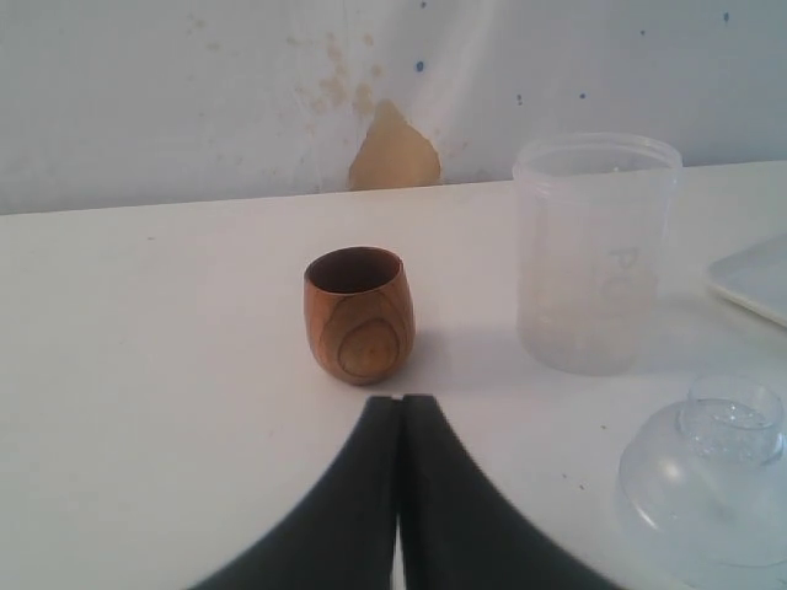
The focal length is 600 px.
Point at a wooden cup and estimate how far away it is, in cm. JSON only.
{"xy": [364, 307], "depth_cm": 37.7}
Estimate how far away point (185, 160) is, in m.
0.784
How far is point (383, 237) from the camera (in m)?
0.638
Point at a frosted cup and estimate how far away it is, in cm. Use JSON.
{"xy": [594, 191], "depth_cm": 35.6}
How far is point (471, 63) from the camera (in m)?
0.729
